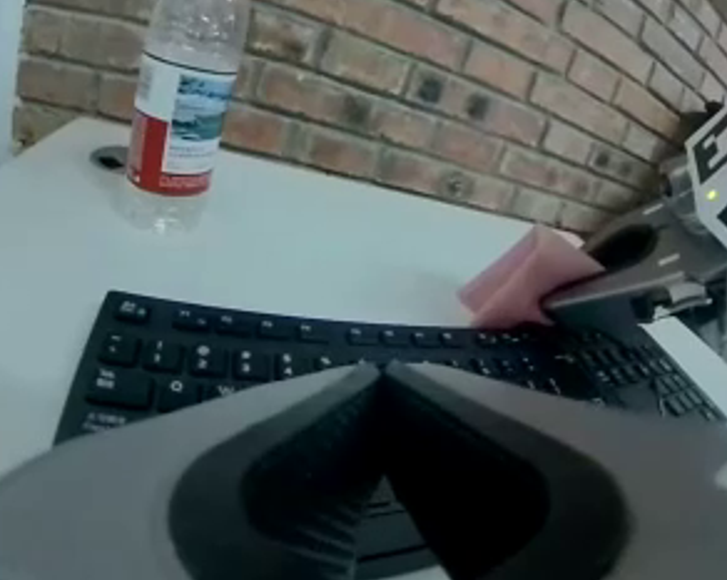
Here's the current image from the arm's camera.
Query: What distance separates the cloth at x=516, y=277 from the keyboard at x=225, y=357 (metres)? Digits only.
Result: 0.189
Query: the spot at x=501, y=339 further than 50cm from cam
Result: No.
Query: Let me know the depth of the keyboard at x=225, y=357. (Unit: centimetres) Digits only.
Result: 17.0
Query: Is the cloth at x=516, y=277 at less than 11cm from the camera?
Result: No.
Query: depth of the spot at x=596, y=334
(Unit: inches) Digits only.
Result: 11.6
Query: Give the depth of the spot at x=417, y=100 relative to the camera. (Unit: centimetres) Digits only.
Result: 43.6
